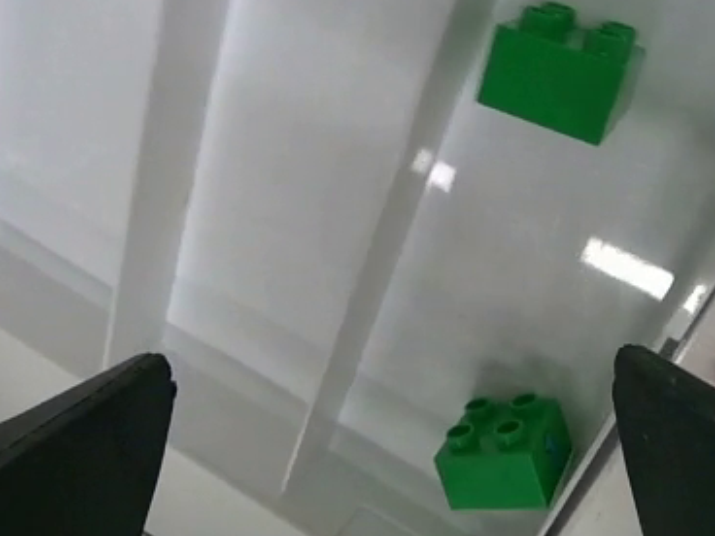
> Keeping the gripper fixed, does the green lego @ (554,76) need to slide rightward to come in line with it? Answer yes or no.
No
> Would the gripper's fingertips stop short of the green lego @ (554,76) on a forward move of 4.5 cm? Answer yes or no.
Yes
